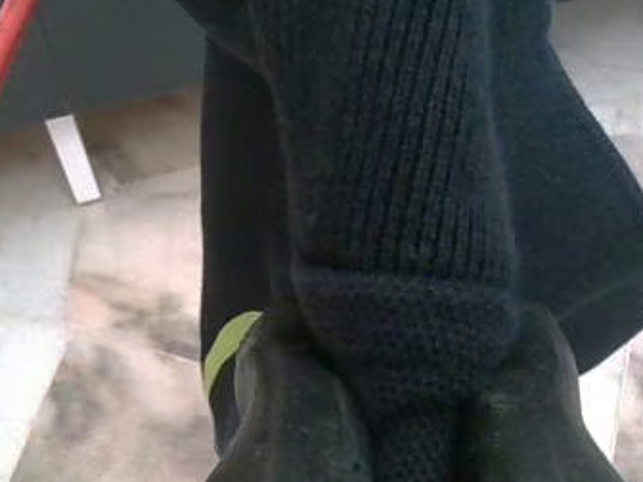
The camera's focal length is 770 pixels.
Estimate the true distance between the surface at (x=479, y=230) and the surface at (x=385, y=77). (Unit: millimetres)
Answer:
16 mm
The surface at (x=54, y=326) is how far from the camera (millimetres)?
Answer:
930 mm
If I'm looking through this camera, how far away is the surface at (x=111, y=251) (millimetres)?
Answer:
1005 mm
Let me know the depth of the surface at (x=630, y=238). (Unit: millimetres)
Answer:
121 mm
